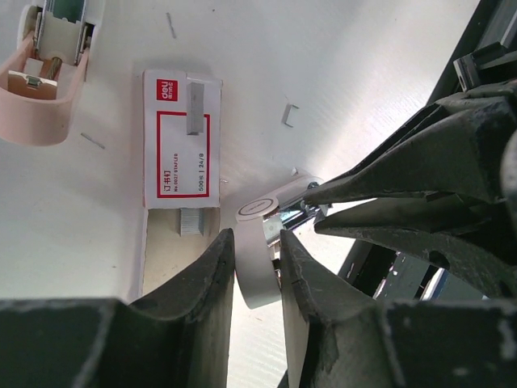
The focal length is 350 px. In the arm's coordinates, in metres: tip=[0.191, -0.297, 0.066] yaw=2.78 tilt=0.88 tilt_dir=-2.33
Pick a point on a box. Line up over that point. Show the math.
Box: at (182, 94)
Where the gripper would land: (257, 237)
Gap right in the picture ≈ -0.022 m
Gap up in the picture ≈ 0.066 m
Picture right, in the arm's axes = (cos(yaw), sin(yaw)) = (cos(2.78), sin(2.78)) = (-0.935, 0.354)
Picture up, in the arm's axes = (-sin(yaw), cos(yaw)) = (-0.354, -0.935)
Move = gap right · picture right + gap up · picture up = -0.022 · (-0.935, 0.354) + 0.066 · (-0.354, -0.935) = (-0.003, -0.069) m
New position = tip + move = (0.191, -0.297) + (-0.003, -0.069) = (0.188, -0.366) m
Distance to move = √((-0.003)² + (-0.069)²) = 0.069 m
Already lined up (within 0.02 m)? 0.069 ≥ 0.02, so no
